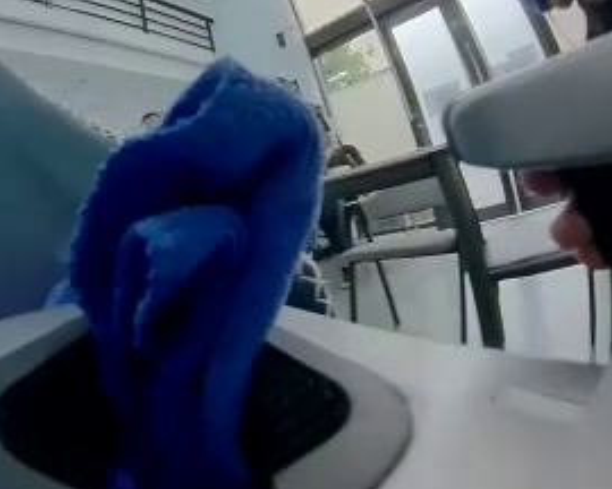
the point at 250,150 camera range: 3 in
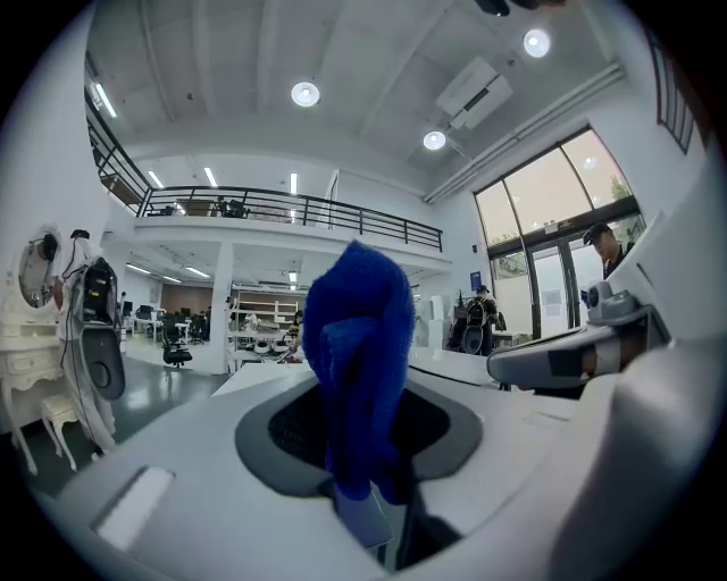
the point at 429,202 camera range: 196 in
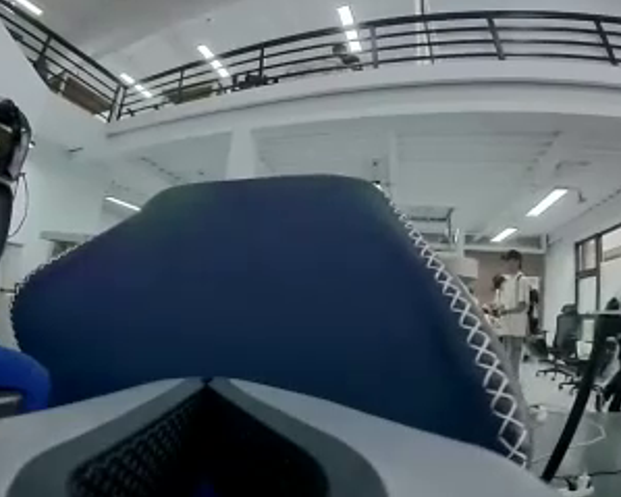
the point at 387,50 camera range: 128 in
